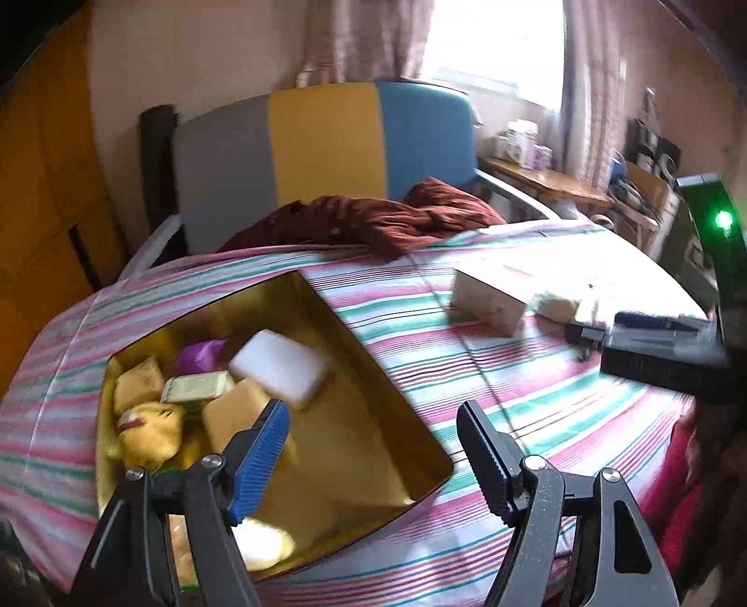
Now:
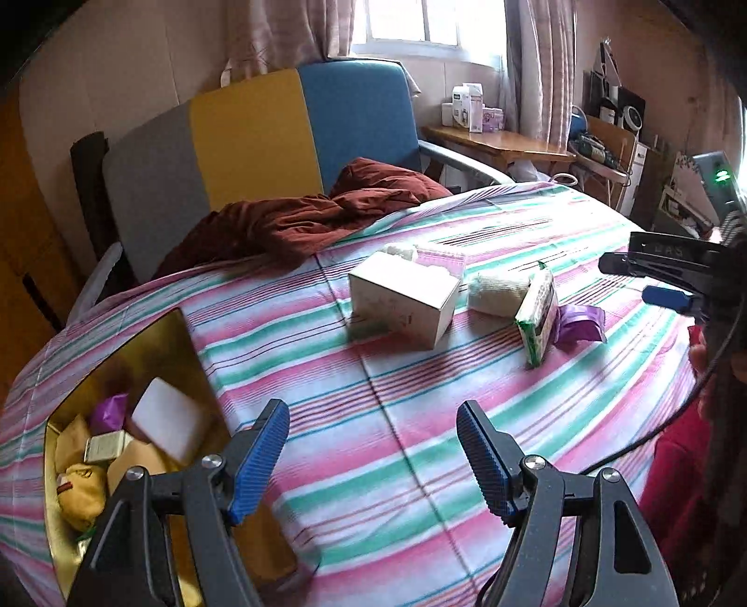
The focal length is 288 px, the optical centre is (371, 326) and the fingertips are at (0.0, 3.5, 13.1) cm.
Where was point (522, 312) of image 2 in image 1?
[578, 317]
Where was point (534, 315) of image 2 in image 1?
[589, 320]
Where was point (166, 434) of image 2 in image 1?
[279, 378]
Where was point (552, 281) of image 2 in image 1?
[599, 298]
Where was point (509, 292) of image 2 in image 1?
[568, 303]
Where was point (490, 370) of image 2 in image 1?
[554, 357]
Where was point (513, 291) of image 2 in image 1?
[570, 302]
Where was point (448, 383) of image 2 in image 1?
[526, 362]
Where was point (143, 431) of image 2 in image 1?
[249, 374]
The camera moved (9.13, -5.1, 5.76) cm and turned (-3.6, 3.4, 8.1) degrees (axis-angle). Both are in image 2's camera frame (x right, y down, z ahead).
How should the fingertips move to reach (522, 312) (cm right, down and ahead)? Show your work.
Match in image 1: (578, 317)
Lens distortion: too large to triangulate
Depth ≈ 23.2 cm
Right of the camera ≈ 13.5 cm
Down from the camera ≈ -1.3 cm
Offset = (right, down, depth) - fingertips = (13.5, -1.3, 23.2) - (0.0, 3.5, 13.1) = (13.5, -4.8, 10.1) cm
Between the fingers? no
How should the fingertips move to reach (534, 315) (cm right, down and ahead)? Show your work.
Match in image 1: (589, 320)
Lens distortion: too large to triangulate
Depth ≈ 22.8 cm
Right of the camera ≈ 14.6 cm
Down from the camera ≈ -1.0 cm
Offset = (right, down, depth) - fingertips = (14.6, -1.0, 22.8) - (0.0, 3.5, 13.1) = (14.6, -4.5, 9.7) cm
Between the fingers? no
